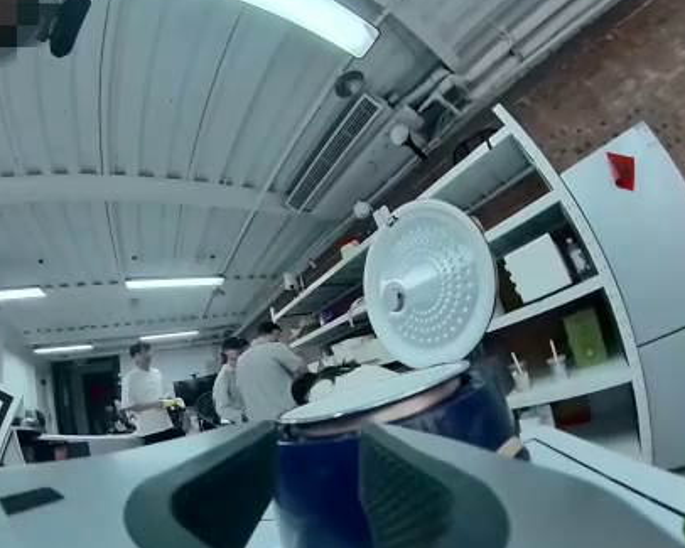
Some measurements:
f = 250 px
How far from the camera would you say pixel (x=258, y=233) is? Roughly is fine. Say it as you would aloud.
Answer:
Three hundred nine centimetres.
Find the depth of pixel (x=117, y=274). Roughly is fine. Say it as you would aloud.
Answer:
Two hundred sixty centimetres.
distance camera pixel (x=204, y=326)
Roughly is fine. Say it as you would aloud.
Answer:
Four hundred sixty-one centimetres.
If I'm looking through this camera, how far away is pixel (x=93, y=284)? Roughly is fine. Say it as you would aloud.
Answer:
Two hundred fifty-three centimetres.
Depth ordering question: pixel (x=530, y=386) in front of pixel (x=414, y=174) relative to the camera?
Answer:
Yes.
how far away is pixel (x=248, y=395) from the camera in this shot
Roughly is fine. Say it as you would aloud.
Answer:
One hundred forty-eight centimetres.
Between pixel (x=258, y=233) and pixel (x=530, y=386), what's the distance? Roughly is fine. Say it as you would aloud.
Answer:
Three hundred five centimetres.
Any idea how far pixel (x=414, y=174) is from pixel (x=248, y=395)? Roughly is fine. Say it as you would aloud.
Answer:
Two hundred twenty-eight centimetres.
